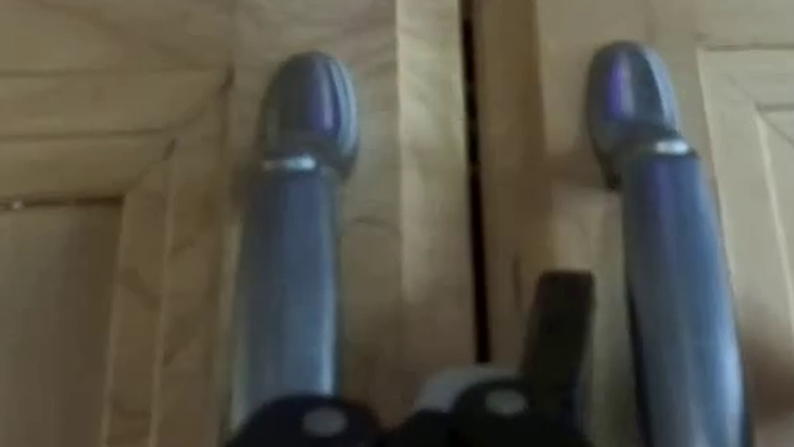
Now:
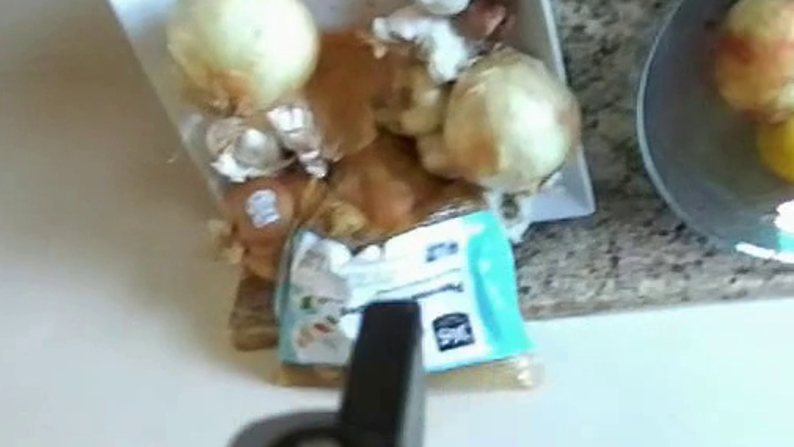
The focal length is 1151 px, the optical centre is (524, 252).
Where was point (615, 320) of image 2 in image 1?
out of view
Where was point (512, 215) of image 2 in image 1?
out of view
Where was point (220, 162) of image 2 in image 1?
out of view
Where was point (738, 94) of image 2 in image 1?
out of view
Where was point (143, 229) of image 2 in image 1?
out of view
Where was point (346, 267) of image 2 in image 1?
out of view
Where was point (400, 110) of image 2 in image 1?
out of view
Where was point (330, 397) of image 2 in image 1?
out of view
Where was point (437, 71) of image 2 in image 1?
out of view
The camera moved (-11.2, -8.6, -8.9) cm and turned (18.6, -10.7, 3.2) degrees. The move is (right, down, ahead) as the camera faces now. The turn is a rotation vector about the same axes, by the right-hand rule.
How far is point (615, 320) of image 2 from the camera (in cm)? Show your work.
In image 1: out of view, so can't triangulate
Depth by eye ≈ 82.4 cm
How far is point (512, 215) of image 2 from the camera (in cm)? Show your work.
In image 1: out of view, so can't triangulate
Depth by eye ≈ 82.5 cm
